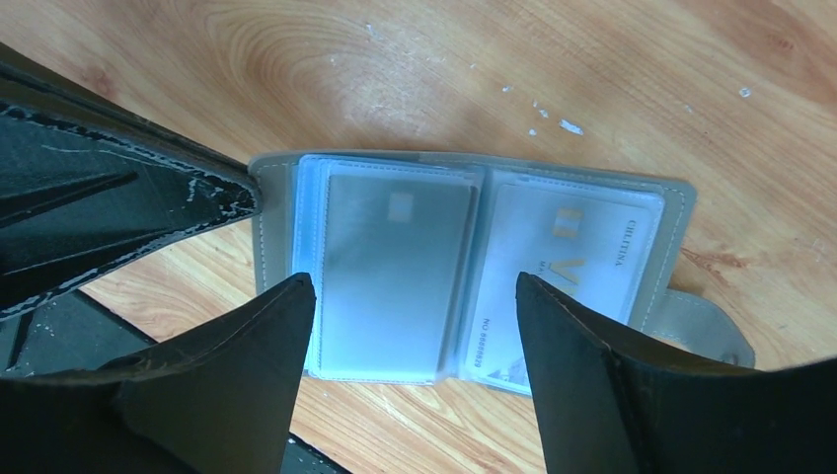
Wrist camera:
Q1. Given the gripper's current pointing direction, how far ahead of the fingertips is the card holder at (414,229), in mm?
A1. 17 mm

